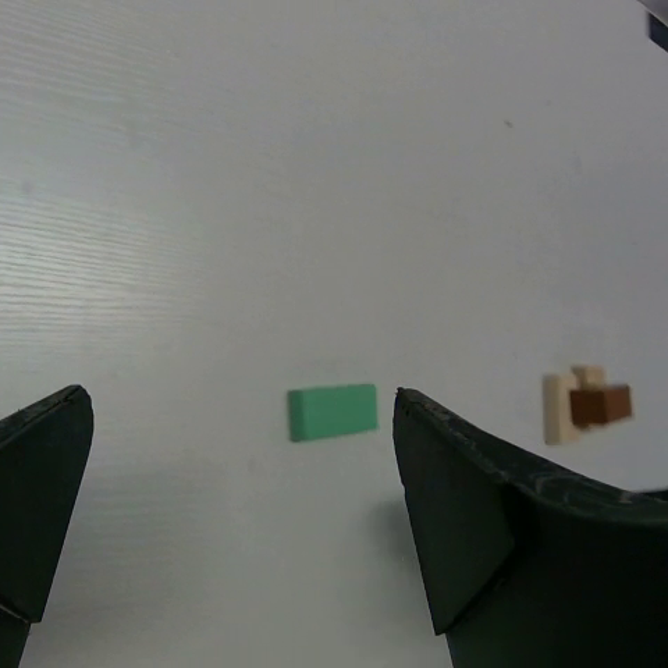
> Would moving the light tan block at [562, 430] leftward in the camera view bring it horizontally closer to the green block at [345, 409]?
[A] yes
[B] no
A
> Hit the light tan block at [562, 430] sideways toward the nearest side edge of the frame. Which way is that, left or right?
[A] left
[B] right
B
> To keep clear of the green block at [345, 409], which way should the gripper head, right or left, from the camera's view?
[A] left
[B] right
A
